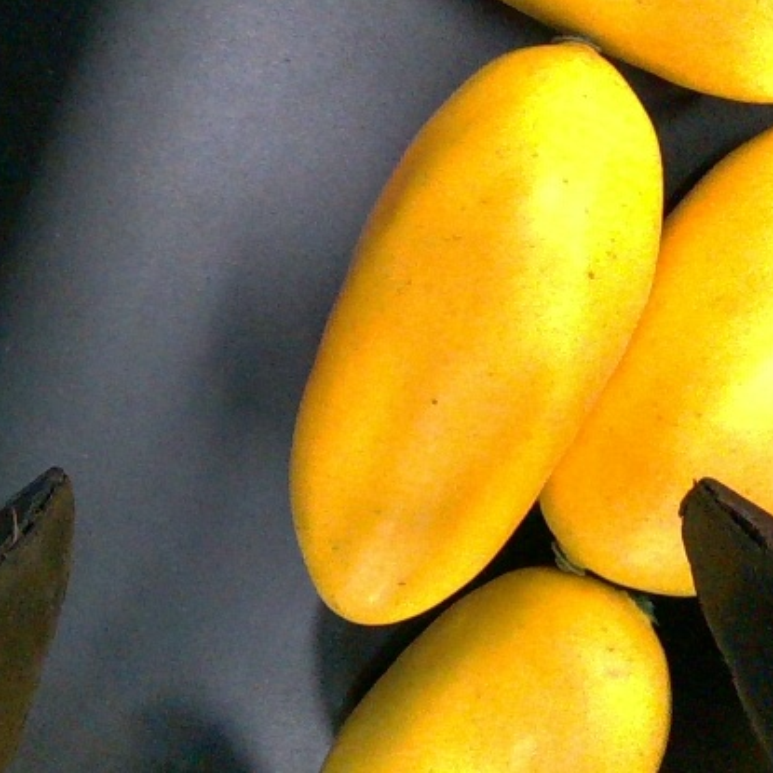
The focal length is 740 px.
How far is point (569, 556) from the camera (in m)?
0.161
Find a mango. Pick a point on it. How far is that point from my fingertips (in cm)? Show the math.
Where the fingertips would meet: at (375, 501), depth ≈ 10.0 cm
Mango: at (483, 328), depth ≈ 12.1 cm
Ahead = object depth - fingertip depth = 12.1 - 10.0 = 2.1 cm
Right of the fingertips ≈ 1.9 cm
Down from the fingertips ≈ -2.4 cm
Total distance = sqrt(ahead^2 + right^2 + down^2) = sqrt(2.1^2 + 1.9^2 + (-2.4)^2) = 3.7 cm
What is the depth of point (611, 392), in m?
0.143
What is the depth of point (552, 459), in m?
0.134
